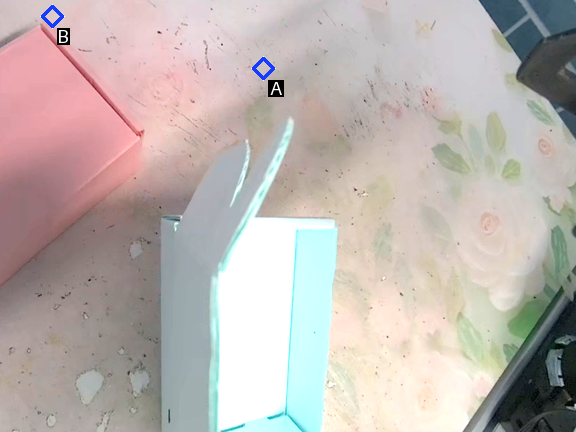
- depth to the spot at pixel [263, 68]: 39 cm
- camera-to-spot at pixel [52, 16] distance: 31 cm
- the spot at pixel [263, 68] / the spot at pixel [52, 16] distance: 19 cm
